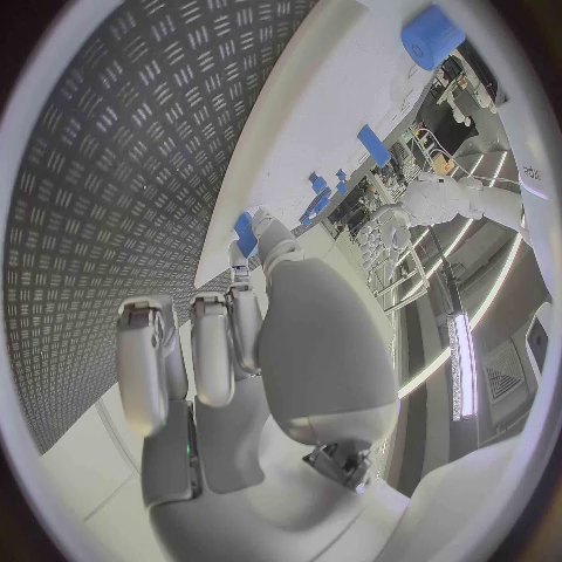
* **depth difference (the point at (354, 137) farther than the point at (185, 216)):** 1.5 inches
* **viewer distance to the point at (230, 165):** 3.1 inches
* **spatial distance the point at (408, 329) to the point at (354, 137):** 140.4 inches
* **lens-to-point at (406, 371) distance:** 76.4 inches
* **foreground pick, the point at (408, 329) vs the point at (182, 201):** the point at (182, 201)
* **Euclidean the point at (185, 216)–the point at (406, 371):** 123.2 inches
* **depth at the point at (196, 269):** 5.7 inches
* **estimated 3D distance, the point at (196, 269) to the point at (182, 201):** 3.2 inches
